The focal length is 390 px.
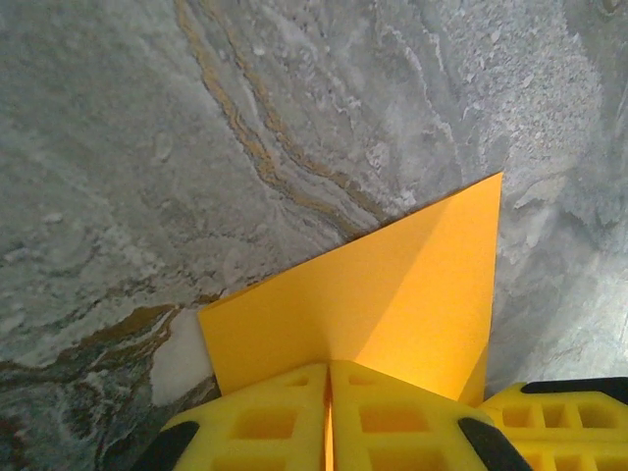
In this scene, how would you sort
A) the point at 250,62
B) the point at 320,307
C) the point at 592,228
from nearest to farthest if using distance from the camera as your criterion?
the point at 250,62 < the point at 320,307 < the point at 592,228

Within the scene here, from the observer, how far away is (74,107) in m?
0.049

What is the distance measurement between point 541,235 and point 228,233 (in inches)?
5.12

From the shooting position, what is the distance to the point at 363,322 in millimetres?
96

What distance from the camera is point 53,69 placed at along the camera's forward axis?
47mm

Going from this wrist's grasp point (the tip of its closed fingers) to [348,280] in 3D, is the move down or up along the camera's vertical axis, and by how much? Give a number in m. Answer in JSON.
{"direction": "up", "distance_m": 0.025}

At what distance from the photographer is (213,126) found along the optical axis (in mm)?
61

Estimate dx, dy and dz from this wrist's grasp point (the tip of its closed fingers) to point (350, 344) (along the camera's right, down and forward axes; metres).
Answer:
(0.007, -0.008, 0.003)

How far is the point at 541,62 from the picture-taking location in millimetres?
115

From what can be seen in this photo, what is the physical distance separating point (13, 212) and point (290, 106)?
0.145 feet

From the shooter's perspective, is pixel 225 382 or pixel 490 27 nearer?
pixel 225 382

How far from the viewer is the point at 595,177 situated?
16.6cm

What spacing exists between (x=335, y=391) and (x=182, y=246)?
3.9 cm

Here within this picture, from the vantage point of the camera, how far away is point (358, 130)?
0.079m

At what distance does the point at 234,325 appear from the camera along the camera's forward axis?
2.87 inches

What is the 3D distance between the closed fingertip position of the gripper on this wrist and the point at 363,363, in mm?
13

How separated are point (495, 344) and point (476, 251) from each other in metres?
0.051

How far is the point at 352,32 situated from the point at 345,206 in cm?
3.4

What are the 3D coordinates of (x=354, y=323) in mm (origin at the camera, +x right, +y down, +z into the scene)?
(9, 21, 94)

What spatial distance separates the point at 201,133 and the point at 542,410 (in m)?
0.147

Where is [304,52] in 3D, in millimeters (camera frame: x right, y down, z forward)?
(-2, -32, 67)

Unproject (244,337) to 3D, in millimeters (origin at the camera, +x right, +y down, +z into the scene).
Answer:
(-14, 20, 75)

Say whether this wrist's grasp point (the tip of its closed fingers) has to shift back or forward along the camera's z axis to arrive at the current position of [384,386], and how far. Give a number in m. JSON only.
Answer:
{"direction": "back", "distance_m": 0.018}

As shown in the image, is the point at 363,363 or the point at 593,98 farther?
the point at 593,98

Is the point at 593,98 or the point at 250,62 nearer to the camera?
the point at 250,62

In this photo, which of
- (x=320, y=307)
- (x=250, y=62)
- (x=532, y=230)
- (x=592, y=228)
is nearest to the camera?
(x=250, y=62)

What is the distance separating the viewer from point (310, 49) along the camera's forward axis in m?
0.068
